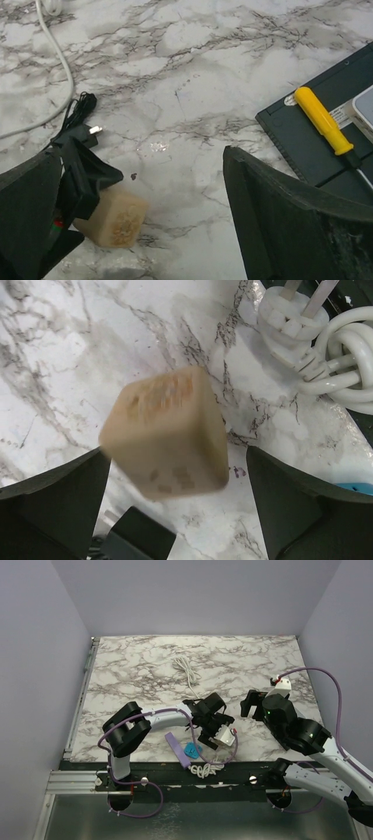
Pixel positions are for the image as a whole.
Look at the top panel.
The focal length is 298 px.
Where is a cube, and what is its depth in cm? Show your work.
Position in the image: (113, 217)
Opposite edges: (94, 243), (136, 195)
Size in the image = √((136 - 94)² + (243 - 195)²) = 64 px
Physical size ≈ 6.4 cm
Distance from the camera = focal length × physical size / size in the image = 298 × 6.4 / 64 = 29.8 cm
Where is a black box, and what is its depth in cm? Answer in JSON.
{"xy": [304, 138], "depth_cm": 33.0}
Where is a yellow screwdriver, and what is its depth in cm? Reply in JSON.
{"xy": [323, 119], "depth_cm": 31.3}
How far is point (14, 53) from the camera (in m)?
0.46
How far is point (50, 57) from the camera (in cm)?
44.8
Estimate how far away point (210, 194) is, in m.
0.36
